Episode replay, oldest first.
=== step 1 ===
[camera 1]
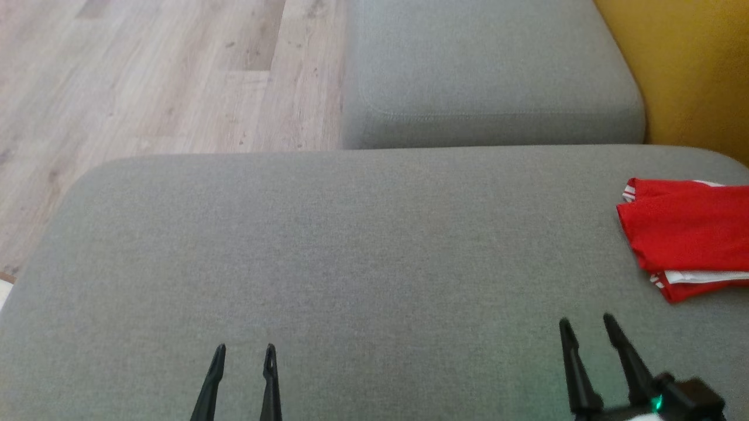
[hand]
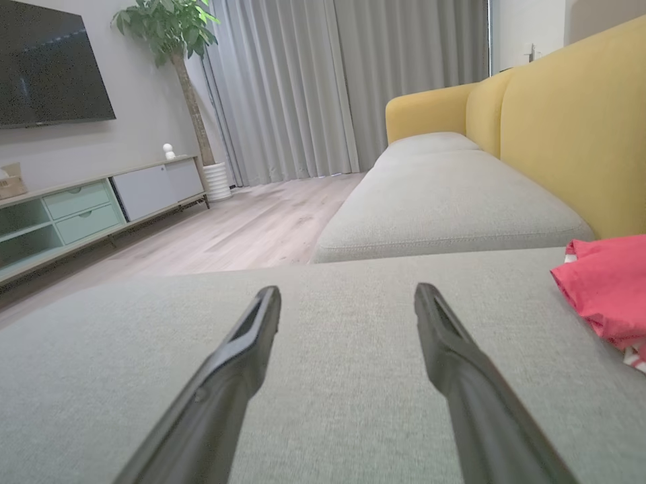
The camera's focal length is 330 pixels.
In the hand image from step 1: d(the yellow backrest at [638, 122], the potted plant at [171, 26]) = 3.54 metres.
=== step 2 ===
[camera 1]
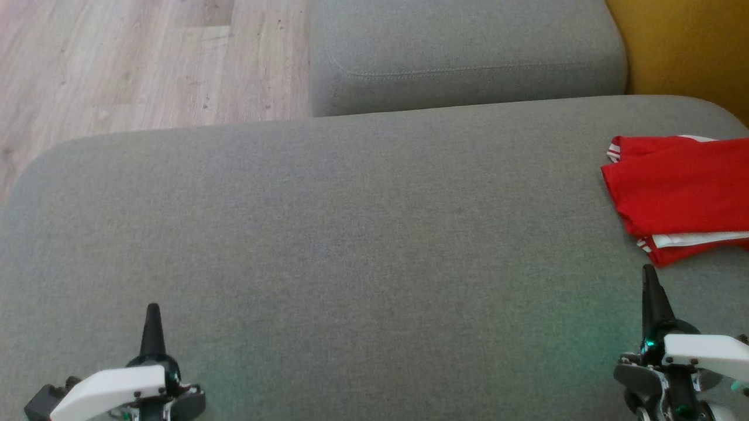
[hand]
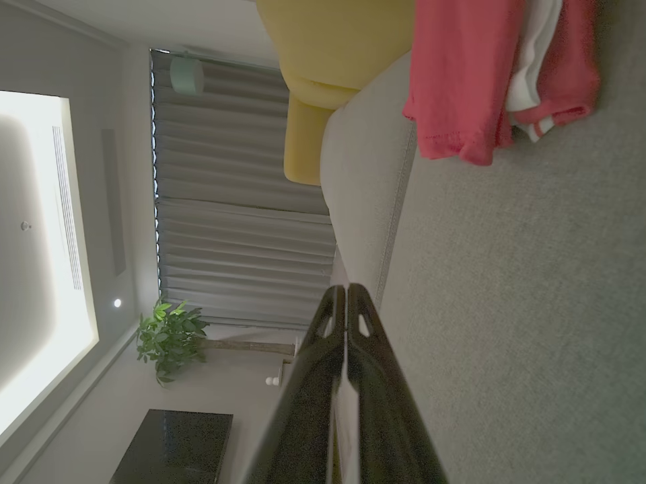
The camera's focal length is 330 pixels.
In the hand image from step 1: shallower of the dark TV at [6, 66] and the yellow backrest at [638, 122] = The yellow backrest.
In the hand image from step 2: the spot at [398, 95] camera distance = 0.59 metres.
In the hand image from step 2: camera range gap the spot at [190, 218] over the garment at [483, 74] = 3.71 metres.
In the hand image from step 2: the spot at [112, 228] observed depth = 3.60 metres.
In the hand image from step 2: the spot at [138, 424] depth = 2.76 metres.
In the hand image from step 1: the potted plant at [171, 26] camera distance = 3.03 metres.
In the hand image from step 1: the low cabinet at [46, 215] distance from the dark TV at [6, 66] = 0.93 metres.
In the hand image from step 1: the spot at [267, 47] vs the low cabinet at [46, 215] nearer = The low cabinet at [46, 215].
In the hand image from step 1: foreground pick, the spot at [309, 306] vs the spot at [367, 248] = The spot at [309, 306].
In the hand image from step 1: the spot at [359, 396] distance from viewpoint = 0.23 metres.
